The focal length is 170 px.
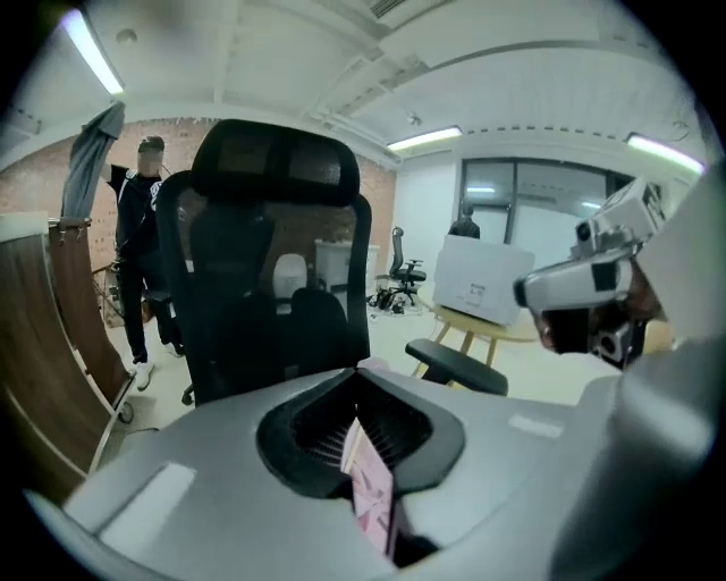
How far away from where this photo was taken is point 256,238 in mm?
329

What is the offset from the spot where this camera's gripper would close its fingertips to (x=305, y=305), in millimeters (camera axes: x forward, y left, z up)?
(295, 134, 10)

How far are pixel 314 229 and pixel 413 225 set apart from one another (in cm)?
322.6

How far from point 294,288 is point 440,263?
487 mm

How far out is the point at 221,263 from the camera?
0.287 m

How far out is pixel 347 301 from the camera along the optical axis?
0.465 metres

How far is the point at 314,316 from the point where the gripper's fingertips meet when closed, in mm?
328

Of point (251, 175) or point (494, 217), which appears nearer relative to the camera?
point (251, 175)

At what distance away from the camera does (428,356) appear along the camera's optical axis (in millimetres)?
358

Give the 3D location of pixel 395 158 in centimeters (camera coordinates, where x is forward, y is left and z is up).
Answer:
(301.2, -79.2, 270.2)

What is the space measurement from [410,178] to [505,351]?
3384 millimetres

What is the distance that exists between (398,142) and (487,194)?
170.9cm

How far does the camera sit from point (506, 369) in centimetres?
124.1

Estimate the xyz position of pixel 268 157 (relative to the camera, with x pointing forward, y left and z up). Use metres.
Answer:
(0.284, 0.187, 0.276)

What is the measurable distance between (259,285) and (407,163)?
12.915 feet

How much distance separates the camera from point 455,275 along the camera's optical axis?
0.536m

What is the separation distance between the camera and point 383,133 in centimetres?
230.0

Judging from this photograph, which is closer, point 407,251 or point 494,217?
point 494,217

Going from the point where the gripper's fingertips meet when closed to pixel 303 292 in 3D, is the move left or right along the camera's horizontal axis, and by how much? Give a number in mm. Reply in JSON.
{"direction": "left", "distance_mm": 138}

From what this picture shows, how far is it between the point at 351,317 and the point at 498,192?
332.8 cm

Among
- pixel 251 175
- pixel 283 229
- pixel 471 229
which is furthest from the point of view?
pixel 471 229

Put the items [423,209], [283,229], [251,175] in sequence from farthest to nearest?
1. [423,209]
2. [283,229]
3. [251,175]

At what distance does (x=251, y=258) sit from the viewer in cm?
32.6

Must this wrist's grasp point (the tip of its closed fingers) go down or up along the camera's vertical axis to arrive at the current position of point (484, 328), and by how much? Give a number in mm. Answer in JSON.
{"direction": "down", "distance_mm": 77}

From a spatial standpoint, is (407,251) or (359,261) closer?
(359,261)

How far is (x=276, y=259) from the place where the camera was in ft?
1.183

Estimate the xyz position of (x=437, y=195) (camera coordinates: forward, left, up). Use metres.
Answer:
(2.734, -1.462, 1.687)
